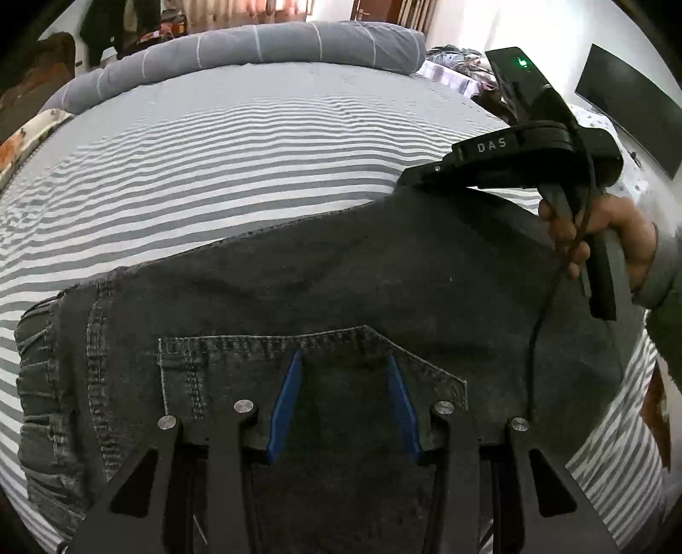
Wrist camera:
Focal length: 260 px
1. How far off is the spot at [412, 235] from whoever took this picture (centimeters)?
~17.7 cm
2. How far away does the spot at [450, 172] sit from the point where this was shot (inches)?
~6.8 in
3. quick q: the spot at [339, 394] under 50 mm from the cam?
no
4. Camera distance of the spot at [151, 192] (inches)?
~6.7 in
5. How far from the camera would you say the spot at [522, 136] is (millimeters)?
~98 mm
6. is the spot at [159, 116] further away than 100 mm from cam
yes
